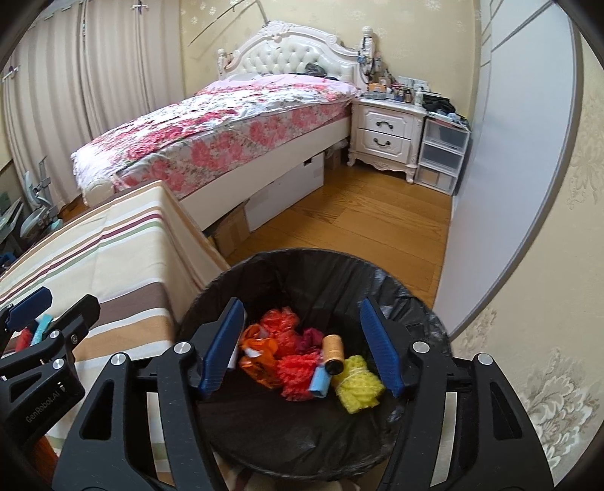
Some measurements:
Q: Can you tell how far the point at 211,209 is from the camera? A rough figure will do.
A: 85 cm
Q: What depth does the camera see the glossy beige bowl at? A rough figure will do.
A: not in this picture
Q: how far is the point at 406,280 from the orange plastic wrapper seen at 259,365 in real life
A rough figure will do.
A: 85 cm
